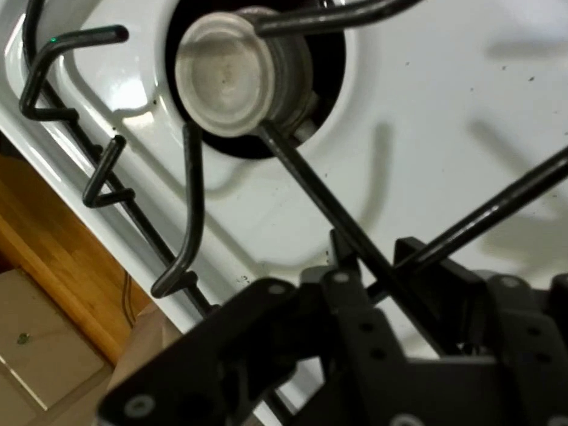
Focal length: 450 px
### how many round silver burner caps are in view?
one

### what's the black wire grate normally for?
holding pots and pans over the flame

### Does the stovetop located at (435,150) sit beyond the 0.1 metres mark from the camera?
Yes

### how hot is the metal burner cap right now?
can't tell from a photo

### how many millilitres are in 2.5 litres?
There are 2500 millilitres in 2.5 litres.

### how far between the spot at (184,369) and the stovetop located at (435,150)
The straight-line distance between the spot at (184,369) and the stovetop located at (435,150) is 0.170 metres.

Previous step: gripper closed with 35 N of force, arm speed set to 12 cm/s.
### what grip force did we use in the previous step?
35 N

